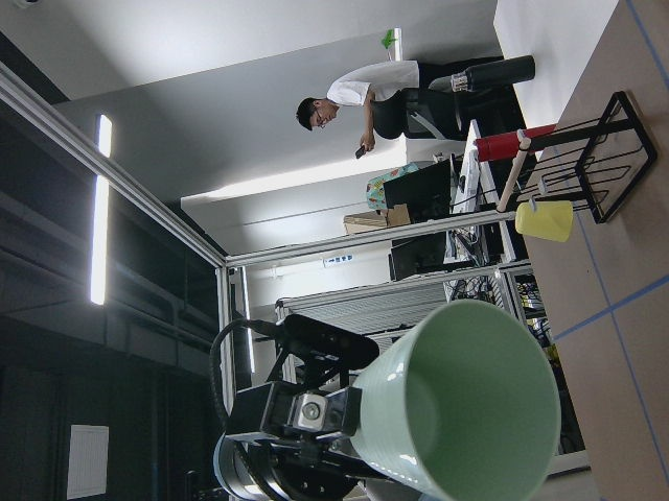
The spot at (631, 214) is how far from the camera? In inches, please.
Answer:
About 31.7 inches.
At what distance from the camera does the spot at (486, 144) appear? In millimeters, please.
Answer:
About 1301 millimeters.
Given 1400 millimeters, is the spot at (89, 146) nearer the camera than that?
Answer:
Yes.
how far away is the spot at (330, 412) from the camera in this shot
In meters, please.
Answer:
About 0.275 meters.
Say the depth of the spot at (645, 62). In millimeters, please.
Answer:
About 694 millimeters.
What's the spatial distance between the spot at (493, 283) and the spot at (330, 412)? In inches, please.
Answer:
About 75.6 inches.
